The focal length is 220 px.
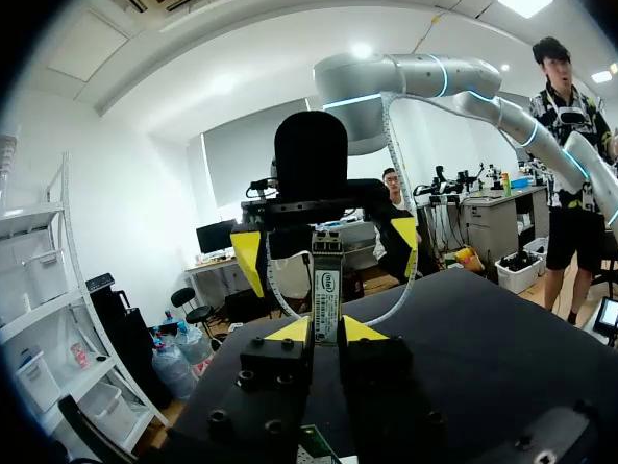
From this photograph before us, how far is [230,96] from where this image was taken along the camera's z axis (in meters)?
2.224

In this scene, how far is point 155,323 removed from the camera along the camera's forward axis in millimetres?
1556

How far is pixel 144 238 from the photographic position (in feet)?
5.862

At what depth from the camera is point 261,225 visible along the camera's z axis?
153mm

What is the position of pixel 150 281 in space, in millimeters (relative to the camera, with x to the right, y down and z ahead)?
(-1568, 467, 1707)

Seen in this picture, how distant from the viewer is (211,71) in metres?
1.646

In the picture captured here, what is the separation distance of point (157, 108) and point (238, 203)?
5.652 feet

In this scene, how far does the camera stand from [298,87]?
7.981ft

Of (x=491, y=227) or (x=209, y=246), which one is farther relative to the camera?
(x=209, y=246)

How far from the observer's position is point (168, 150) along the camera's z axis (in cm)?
246.0

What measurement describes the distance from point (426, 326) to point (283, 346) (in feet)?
1.227

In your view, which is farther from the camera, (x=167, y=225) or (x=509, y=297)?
(x=167, y=225)

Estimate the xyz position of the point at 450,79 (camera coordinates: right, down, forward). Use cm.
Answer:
(25.9, -29.1, 27.3)

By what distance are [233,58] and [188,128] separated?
1371 millimetres

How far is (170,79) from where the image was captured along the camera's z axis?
147.8 centimetres

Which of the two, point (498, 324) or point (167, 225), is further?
point (167, 225)

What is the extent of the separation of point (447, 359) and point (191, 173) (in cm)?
351.1

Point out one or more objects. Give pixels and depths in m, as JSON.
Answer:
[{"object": "optical module", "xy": [327, 284], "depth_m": 0.111}]
